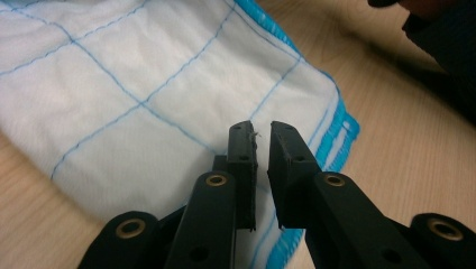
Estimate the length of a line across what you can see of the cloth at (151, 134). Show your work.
Actual size ~ 17.9 cm
Opposite edges: (5, 134), (357, 134)
Size in pixels = 357 - 5 = 352 px
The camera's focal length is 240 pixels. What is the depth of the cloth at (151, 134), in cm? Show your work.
Distance = focal length * actual size / size in pixels = 240 * 17.9 / 352 = 12.2 cm
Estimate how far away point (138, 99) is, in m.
0.128
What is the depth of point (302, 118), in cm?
14.3
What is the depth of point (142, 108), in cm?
12.6
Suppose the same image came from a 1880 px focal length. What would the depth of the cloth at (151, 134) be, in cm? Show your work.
Distance = focal length * actual size / size in pixels = 1880 * 17.9 / 352 = 95.6 cm
